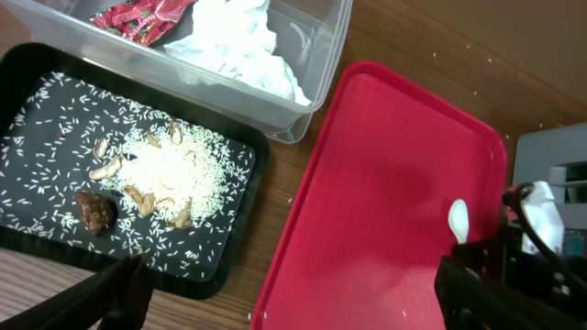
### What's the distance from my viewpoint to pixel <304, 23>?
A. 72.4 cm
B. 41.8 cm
B.

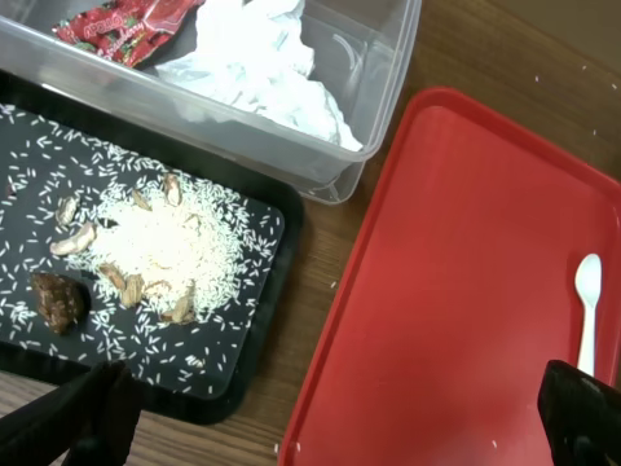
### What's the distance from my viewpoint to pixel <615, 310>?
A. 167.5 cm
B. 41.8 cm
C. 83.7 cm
B.

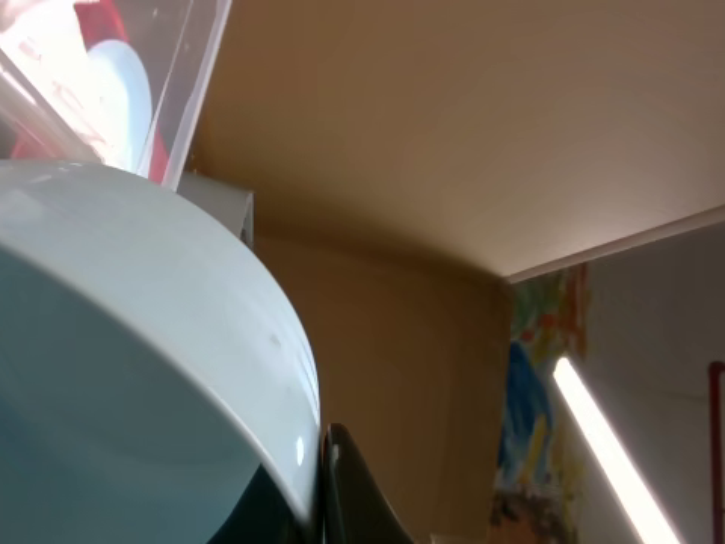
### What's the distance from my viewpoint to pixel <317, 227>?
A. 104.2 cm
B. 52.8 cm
A.

